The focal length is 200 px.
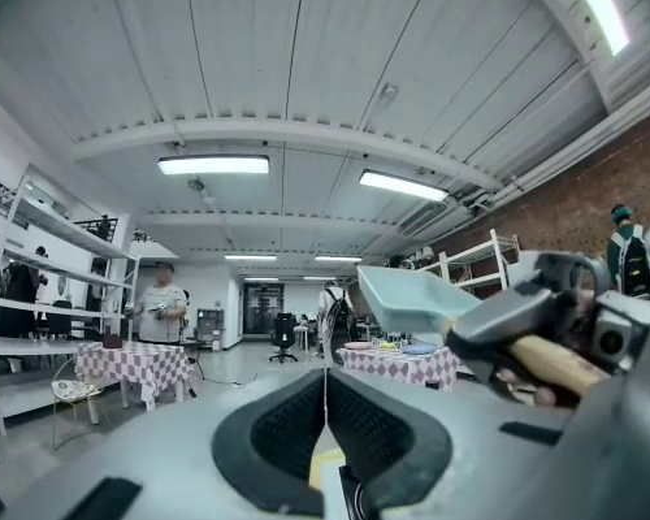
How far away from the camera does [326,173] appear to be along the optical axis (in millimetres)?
2527

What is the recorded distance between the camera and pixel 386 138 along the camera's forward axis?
191.0 cm

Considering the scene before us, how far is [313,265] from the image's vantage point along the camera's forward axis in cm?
526.0

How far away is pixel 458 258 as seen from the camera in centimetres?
264.1

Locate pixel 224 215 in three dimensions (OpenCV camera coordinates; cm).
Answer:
(-184.4, -84.0, 332.7)

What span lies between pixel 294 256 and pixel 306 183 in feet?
8.487

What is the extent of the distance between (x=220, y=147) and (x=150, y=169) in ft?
3.800

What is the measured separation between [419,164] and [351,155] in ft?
2.626

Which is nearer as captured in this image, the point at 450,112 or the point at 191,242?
the point at 450,112

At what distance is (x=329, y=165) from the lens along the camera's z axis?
7.790 ft

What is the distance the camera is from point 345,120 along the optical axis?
1.733 meters

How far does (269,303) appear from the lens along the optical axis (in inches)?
216.95

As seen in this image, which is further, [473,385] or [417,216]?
[417,216]

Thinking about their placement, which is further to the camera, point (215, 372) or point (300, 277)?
point (300, 277)

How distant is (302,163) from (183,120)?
1.411 m

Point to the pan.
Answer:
(412, 300)

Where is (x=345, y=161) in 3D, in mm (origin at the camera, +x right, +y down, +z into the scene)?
(252, -1228, 2308)

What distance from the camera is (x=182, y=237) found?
13.254 ft
